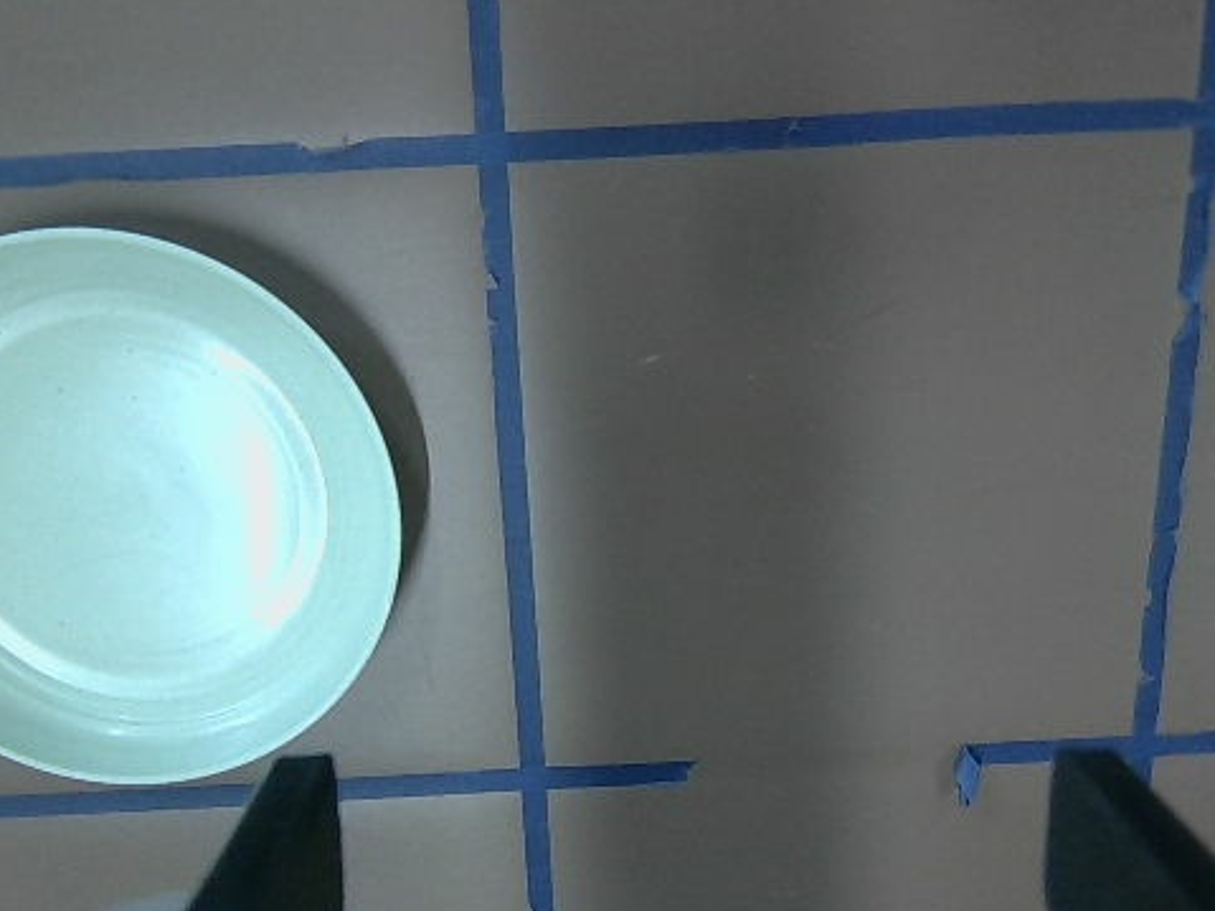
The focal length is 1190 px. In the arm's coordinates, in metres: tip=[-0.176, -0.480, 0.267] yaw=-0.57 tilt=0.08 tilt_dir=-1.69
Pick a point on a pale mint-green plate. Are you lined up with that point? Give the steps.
Pale mint-green plate: pixel (110, 503)
Spot straight below the gripper: (627, 394)
Offset right in the image ~ -0.185 m
Offset up in the image ~ -0.034 m
Image right, in the arm's axes = (cos(yaw), sin(yaw)) = (cos(-0.57), sin(-0.57)) = (0.842, -0.540)
Image up, in the arm's axes = (-sin(yaw), cos(yaw)) = (0.540, 0.842)
Move = offset right * image right + offset up * image up = -0.185 * (0.842, -0.540) + (-0.034) * (0.540, 0.842) = (-0.174, 0.071) m
Target = tip + move = (-0.176, -0.480) + (-0.174, 0.071) = (-0.350, -0.409) m
Length of the move = sqrt((-0.174)**2 + 0.071**2) = 0.188 m
Lined up (within 0.02 m)? 0.188 >= 0.02, so no
